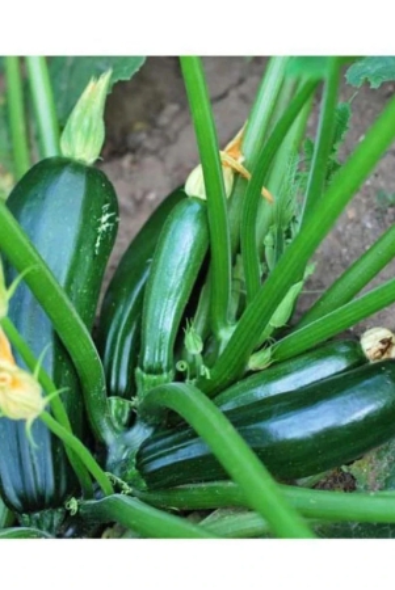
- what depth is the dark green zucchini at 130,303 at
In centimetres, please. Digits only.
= 111.4
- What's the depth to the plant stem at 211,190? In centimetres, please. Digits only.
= 100.9
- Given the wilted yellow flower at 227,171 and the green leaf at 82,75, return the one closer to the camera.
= wilted yellow flower
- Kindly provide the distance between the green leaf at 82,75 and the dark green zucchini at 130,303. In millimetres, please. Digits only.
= 274
